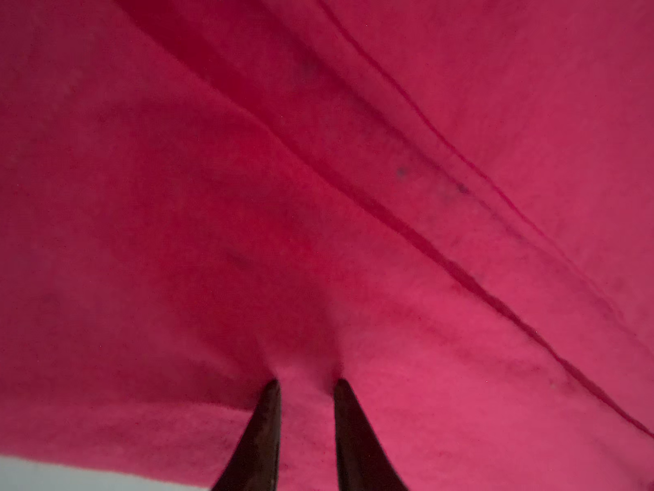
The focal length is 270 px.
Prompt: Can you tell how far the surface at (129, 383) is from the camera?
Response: 8.3 centimeters, roughly.

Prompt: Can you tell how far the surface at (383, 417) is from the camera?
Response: 11.3 centimeters, roughly.

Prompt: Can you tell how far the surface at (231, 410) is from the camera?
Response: 9.4 centimeters, roughly.

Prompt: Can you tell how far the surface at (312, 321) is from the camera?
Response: 9.0 centimeters, roughly.

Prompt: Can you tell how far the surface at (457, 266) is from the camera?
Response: 9.7 centimeters, roughly.

